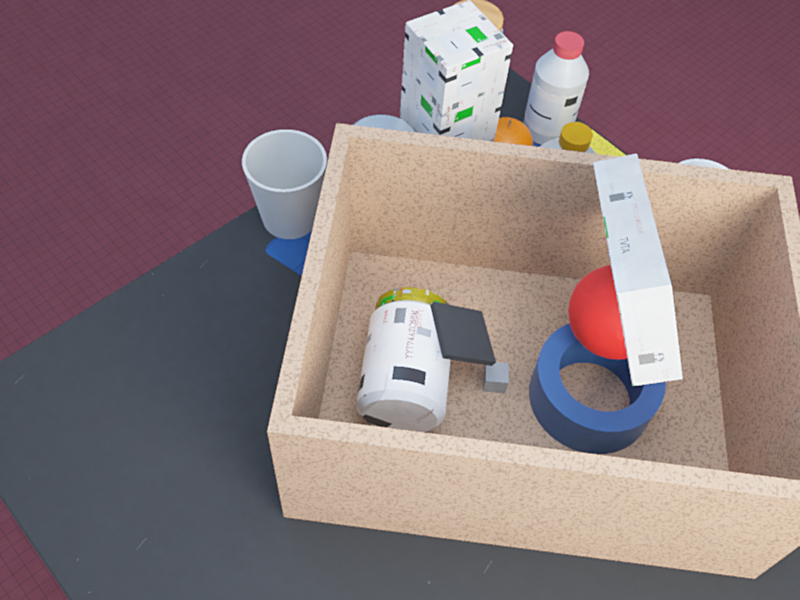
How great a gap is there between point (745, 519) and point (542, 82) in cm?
50.7

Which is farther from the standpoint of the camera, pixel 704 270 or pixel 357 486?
pixel 704 270

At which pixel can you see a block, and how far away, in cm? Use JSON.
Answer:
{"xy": [496, 378], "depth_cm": 78.7}

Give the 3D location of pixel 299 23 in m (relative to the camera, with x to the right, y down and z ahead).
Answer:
(-0.241, -0.663, 2.053)

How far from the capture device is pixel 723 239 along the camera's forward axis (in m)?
0.803

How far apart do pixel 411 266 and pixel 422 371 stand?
0.592ft

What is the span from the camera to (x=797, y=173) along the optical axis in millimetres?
1852

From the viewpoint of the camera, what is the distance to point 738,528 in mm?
633

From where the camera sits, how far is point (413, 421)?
745 mm

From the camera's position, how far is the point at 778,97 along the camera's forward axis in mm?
1984

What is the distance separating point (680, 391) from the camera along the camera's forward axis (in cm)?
81.2

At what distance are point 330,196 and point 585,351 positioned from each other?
286 mm

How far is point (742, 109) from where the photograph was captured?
6.417 ft

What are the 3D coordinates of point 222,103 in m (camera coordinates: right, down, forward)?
(-0.392, -0.434, 1.891)

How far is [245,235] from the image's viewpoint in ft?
2.942

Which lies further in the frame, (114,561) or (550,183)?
(550,183)

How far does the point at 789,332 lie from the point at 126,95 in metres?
1.592

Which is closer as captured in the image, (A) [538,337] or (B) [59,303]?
(A) [538,337]
